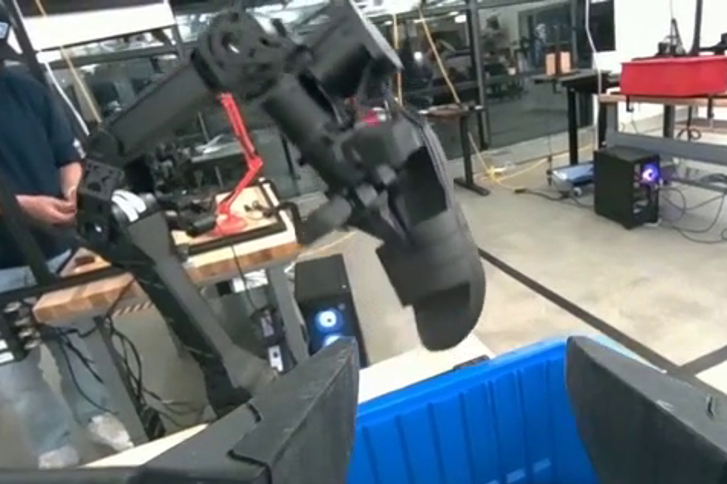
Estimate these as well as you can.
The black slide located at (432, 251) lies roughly 42.9 cm from the fingertips.
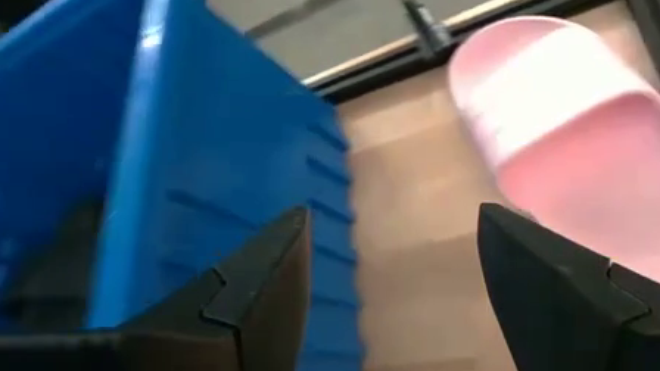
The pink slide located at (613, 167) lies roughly 20.5 cm from the fingertips.
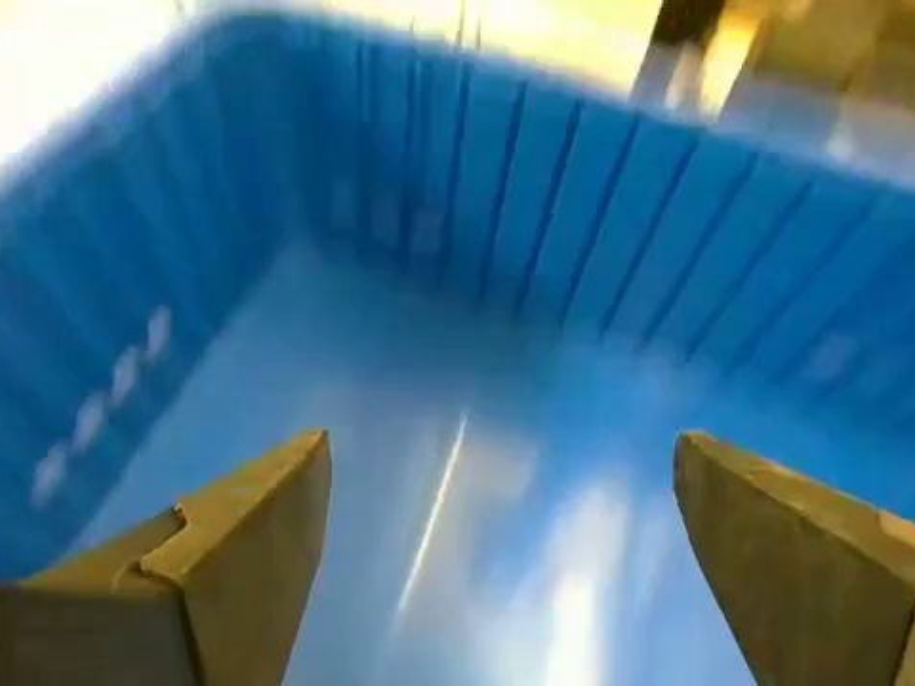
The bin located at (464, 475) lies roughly 28.6 cm from the fingertips.
